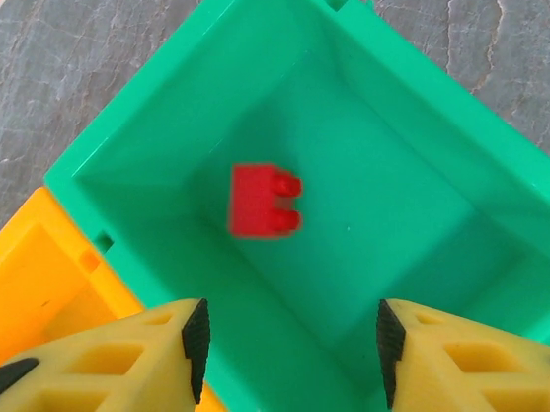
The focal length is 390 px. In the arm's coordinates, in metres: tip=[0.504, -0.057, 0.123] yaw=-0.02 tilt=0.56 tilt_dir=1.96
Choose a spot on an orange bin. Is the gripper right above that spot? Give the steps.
Orange bin: at (44, 288)
Going straight down, the gripper lands at: (342, 254)
Offset right in the image ≈ -0.136 m
Offset up in the image ≈ -0.015 m
Image right, in the arm's axes = (cos(yaw), sin(yaw)) = (cos(-0.02), sin(-0.02)) = (1.000, -0.020)
Image up, in the arm's axes = (-sin(yaw), cos(yaw)) = (0.020, 1.000)
Move = offset right × image right + offset up × image up = -0.136 × (1.000, -0.020) + (-0.015) × (0.020, 1.000) = (-0.136, -0.012) m
Target = tip + move = (0.504, -0.057) + (-0.136, -0.012) = (0.368, -0.069) m
Length of the move = √((-0.136)² + (-0.012)²) = 0.137 m
Lined up (within 0.02 m)? 0.137 ≥ 0.02, so no
